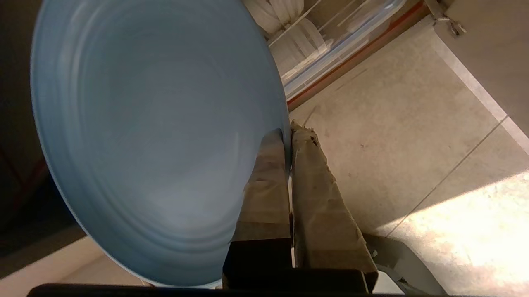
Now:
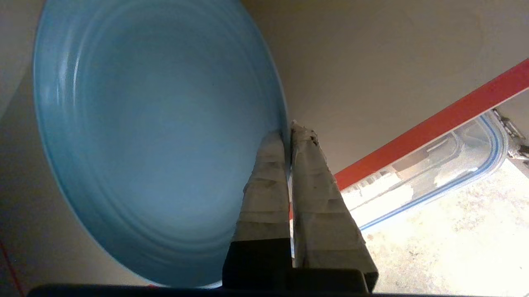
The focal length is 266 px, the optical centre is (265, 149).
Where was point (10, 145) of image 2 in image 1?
out of view
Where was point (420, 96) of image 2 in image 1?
out of view
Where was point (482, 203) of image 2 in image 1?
[423, 92]
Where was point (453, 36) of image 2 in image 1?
out of view
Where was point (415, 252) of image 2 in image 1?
[365, 144]
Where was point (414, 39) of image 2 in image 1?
out of view
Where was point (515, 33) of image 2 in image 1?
out of view
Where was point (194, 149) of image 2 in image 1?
out of view
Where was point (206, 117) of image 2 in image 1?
out of view
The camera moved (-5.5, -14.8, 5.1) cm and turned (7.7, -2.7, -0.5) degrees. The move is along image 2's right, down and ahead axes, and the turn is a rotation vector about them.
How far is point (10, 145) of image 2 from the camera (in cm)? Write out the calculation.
Match in image 1: out of view, so can't triangulate
Estimated depth ≈ 33.3 cm
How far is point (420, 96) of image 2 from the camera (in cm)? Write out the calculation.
Match in image 1: out of view, so can't triangulate
Estimated depth ≈ 11.7 cm
